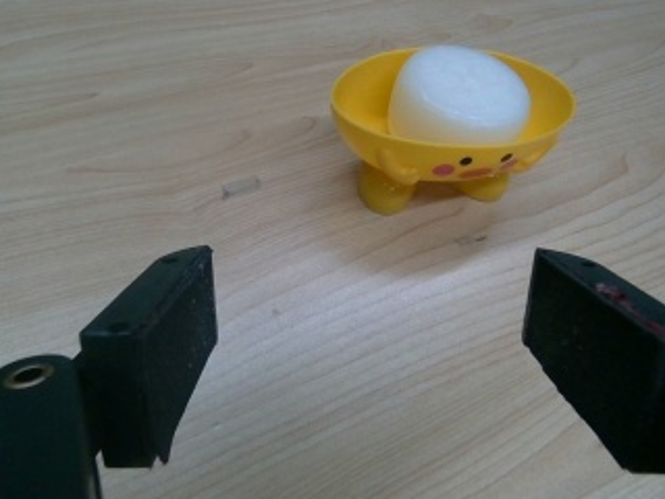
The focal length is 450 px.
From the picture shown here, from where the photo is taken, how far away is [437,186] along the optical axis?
0.261 m

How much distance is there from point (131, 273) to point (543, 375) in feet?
0.630

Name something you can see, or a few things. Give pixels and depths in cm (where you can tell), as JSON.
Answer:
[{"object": "bowl", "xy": [375, 115], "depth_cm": 23.6}, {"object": "small clear scrap", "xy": [242, 188]}]

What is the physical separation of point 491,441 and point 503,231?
4.44 inches

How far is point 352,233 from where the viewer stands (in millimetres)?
233

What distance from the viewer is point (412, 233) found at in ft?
0.784

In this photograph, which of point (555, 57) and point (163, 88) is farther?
point (555, 57)

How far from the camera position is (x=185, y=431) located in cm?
17.1

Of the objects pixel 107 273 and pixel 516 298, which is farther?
pixel 516 298

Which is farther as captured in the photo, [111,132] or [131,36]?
[131,36]

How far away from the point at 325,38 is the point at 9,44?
0.677 feet

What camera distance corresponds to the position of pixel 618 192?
27.8 cm

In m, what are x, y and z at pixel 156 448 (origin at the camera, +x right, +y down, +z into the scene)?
(-0.027, 0.031, 0.069)

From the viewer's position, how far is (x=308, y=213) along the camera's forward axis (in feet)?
0.777

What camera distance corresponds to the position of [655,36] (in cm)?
40.1

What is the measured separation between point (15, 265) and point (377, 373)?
0.167 m

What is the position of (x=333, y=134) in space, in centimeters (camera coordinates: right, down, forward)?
(0.1, -7.0, 27.4)

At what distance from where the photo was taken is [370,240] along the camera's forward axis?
233 millimetres
